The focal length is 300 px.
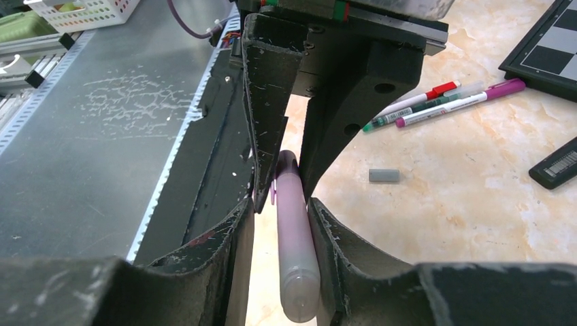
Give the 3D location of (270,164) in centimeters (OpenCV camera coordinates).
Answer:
(-1.0, 0.0, 15.6)

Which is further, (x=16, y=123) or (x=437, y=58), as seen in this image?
(x=16, y=123)

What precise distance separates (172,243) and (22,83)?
0.534 metres

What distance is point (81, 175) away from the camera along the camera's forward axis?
1.375 feet

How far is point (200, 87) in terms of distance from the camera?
45.9 centimetres

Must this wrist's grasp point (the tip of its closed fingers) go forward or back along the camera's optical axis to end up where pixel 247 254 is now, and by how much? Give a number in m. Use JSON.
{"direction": "back", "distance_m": 0.031}

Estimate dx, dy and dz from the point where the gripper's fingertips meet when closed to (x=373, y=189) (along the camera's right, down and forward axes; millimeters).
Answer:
(92, 5, 157)

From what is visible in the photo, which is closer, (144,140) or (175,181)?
(175,181)

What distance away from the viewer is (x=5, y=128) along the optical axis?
53.7cm

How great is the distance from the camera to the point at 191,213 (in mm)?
339

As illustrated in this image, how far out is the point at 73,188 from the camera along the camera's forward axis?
0.409 metres

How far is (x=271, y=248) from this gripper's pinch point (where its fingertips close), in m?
0.165

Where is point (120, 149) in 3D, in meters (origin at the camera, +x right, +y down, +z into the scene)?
(-0.246, -0.023, 0.428)

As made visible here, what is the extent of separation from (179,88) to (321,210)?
42.0 cm

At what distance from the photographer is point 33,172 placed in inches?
17.73

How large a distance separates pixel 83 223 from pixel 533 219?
49.0cm

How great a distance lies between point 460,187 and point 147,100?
458 millimetres

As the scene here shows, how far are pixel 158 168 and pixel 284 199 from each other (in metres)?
0.301

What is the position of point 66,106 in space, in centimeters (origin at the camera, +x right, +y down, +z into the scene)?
(-40.1, -10.5, 52.5)

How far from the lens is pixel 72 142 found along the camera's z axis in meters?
0.464

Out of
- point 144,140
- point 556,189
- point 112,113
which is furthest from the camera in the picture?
point 112,113

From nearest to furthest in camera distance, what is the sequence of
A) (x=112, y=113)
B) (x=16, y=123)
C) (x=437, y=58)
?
(x=437, y=58), (x=112, y=113), (x=16, y=123)

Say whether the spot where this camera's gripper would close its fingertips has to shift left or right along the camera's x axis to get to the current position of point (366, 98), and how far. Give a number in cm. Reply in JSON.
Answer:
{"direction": "right", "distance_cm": 3.5}

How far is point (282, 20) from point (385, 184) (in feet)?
0.792

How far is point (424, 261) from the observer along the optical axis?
0.262 metres

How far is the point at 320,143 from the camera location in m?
0.145
